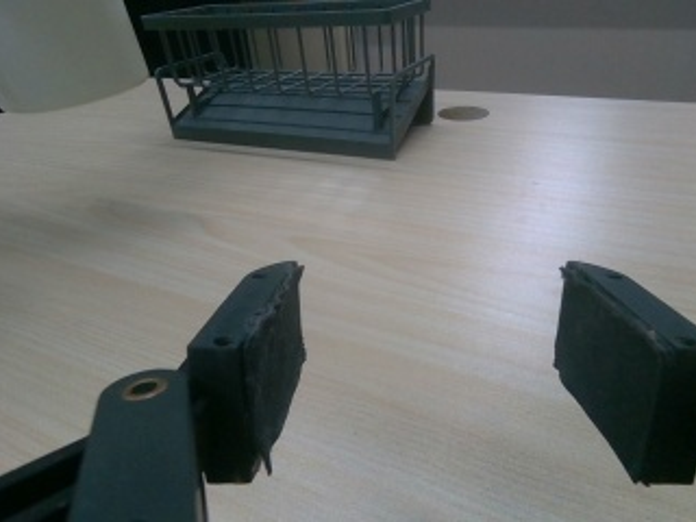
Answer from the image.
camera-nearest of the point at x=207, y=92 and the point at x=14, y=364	point at x=14, y=364
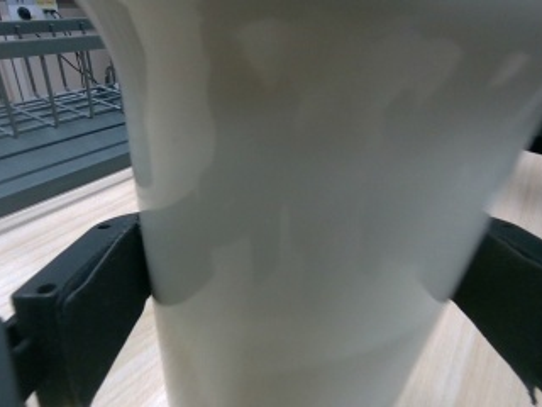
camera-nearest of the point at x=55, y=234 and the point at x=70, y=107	point at x=55, y=234
